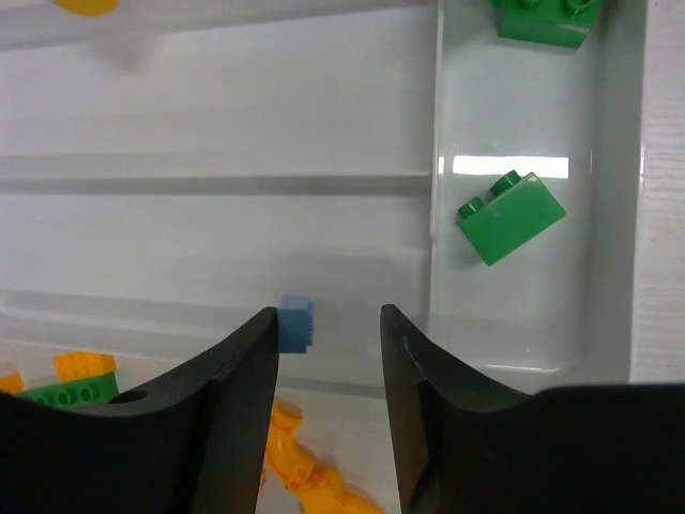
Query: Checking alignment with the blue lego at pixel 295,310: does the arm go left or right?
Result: left
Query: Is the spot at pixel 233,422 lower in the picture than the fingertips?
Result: yes
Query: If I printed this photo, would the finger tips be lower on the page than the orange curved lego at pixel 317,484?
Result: no
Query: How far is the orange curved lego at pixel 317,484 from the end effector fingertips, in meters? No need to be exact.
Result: ~0.10 meters
